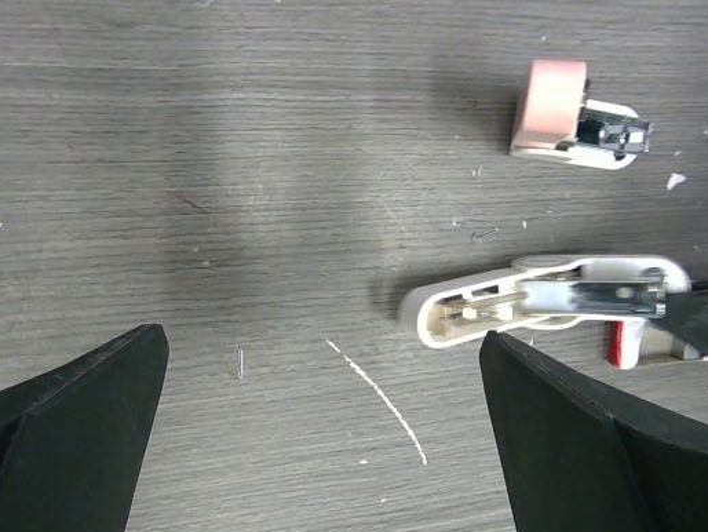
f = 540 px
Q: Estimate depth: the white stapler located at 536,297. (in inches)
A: 8.6 inches
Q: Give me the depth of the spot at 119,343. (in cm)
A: 12.4 centimeters
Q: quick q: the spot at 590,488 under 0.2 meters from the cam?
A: Yep
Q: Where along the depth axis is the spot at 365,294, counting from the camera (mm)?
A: 227 millimeters
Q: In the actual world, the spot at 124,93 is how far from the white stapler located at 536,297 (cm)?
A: 17.4 centimeters
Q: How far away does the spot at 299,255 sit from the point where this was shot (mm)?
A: 217 millimeters
